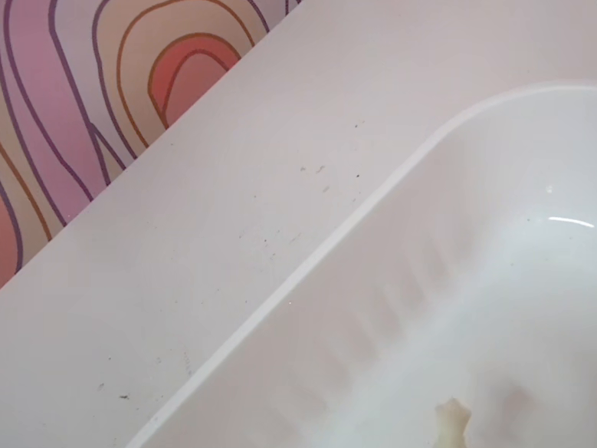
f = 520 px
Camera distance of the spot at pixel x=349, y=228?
20.9 centimetres
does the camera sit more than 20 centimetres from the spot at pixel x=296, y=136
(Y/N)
Y
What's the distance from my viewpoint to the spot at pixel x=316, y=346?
21.3 centimetres
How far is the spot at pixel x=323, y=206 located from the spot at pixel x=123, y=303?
14.2 centimetres
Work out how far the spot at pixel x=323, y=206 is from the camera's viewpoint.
30.9 centimetres
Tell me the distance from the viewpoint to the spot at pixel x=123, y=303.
33.9 centimetres
